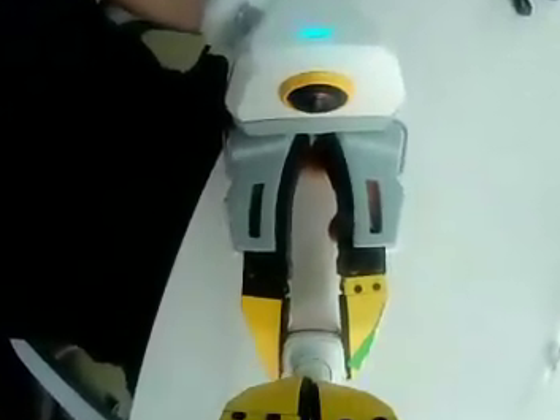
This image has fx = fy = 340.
1. So how far away from us is the surface at <203, 347> in this picture?
238 millimeters.
2. For the log: distance between the surface at <440, 5> and the surface at <272, 159>?
235 millimeters.
3. I'm trying to tell which is farther from the camera, the surface at <187, 27> or the surface at <468, 271>.
The surface at <187, 27>.
4. Relative to the surface at <272, 159>, how far back does the surface at <468, 317> sit?
53 millimeters.
